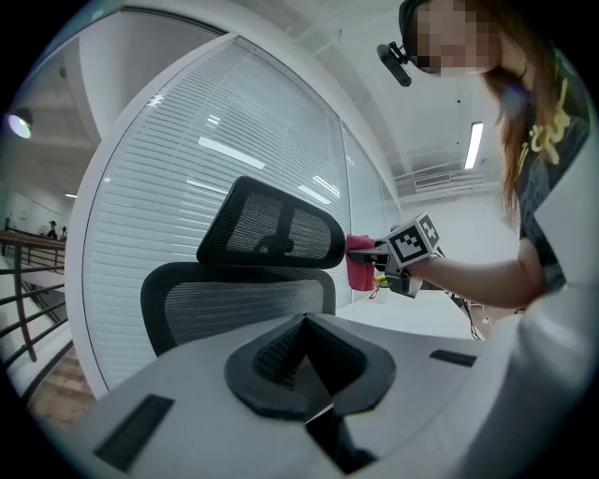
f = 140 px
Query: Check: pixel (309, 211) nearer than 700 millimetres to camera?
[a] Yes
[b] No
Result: [a] Yes
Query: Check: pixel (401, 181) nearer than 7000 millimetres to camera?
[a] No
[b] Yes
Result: [b] Yes
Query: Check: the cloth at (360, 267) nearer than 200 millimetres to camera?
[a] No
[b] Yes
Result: [a] No
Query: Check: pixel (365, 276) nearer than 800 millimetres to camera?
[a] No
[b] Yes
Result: [b] Yes
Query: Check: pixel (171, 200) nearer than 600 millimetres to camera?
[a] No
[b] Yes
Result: [b] Yes
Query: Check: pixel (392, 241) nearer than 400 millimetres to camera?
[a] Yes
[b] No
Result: [a] Yes
